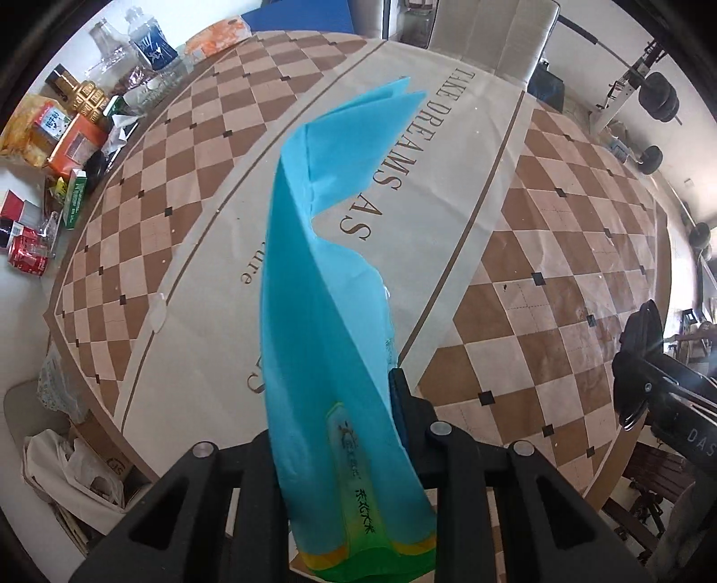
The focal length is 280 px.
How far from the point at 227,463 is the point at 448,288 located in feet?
0.70

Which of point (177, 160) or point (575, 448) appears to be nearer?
point (575, 448)

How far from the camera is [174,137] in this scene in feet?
0.93

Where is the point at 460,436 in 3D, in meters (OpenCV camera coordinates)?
(0.029, 0.038, 0.070)

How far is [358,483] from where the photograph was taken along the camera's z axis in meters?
0.07

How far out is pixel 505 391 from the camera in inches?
8.49

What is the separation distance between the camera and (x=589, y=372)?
0.21 meters

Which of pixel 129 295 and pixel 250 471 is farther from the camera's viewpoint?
pixel 129 295

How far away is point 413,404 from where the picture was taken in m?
0.09

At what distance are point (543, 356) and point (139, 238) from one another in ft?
1.56

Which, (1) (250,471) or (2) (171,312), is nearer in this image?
(1) (250,471)

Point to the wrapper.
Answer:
(327, 287)

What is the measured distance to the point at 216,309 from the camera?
0.24m

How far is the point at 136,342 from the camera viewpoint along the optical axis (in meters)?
0.24

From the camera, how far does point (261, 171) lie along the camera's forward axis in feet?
0.85

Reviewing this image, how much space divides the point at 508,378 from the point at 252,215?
0.957 feet

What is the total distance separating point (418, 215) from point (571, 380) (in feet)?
0.75

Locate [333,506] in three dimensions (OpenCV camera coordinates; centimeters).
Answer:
(-0.8, 5.6, 6.1)
